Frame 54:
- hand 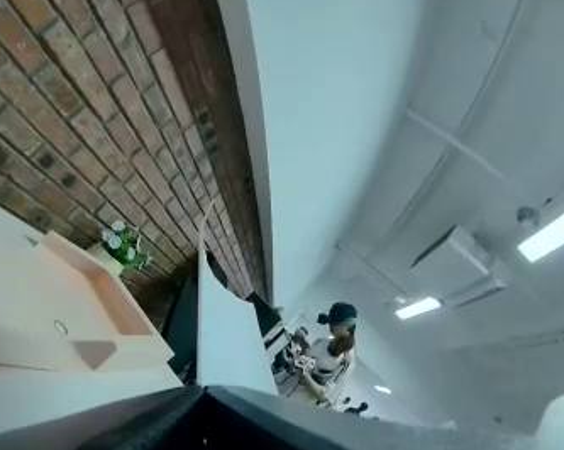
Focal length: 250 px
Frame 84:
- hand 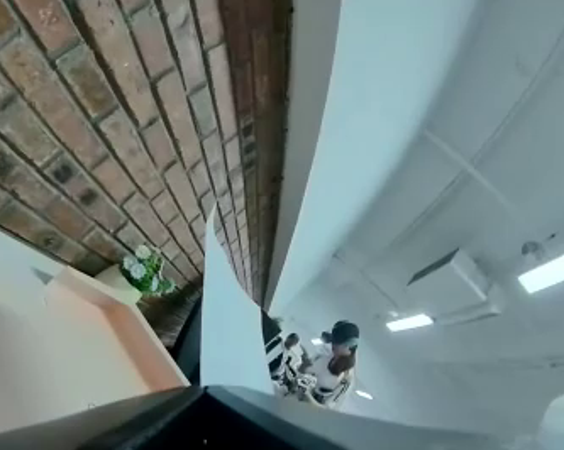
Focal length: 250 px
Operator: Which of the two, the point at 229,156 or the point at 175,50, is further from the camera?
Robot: point at 229,156
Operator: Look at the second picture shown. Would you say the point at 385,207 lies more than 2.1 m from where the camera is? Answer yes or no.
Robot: yes
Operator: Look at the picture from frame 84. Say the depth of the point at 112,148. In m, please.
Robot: 0.37
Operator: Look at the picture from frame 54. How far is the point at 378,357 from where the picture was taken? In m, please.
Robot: 4.60
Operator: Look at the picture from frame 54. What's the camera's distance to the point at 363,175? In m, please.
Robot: 2.32
